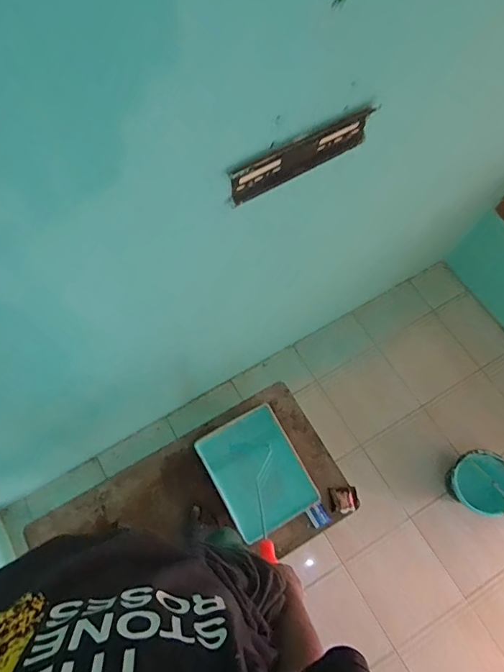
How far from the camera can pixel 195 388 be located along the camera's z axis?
2.146 m

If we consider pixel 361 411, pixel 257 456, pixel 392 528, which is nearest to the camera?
pixel 257 456

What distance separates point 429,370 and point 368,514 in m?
0.812

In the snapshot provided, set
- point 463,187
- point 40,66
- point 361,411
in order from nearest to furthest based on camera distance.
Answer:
point 40,66, point 463,187, point 361,411

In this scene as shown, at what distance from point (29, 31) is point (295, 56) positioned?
1.321ft

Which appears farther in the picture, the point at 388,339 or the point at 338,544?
the point at 388,339

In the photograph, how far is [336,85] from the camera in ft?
2.631

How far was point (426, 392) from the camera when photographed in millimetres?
2298

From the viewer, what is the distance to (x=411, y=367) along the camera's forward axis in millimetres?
2339

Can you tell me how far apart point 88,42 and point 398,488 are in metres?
2.177

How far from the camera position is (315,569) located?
1.999m

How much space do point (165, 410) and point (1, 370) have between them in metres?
0.945

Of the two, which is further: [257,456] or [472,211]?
[472,211]

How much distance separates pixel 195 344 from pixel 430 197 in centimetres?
119.8

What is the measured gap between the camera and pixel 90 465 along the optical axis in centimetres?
207.9

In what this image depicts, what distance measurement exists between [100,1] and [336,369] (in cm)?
202.9

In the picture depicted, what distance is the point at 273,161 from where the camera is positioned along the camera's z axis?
890 millimetres

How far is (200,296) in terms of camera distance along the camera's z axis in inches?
68.20

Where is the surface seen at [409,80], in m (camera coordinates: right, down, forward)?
(0.507, -0.823, 1.440)

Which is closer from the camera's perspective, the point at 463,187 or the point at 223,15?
the point at 223,15

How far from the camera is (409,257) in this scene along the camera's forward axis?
2.293 metres

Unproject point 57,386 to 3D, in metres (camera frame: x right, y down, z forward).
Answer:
(-0.710, 0.185, 1.510)

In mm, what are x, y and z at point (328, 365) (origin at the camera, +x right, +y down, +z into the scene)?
(415, 170, 2371)
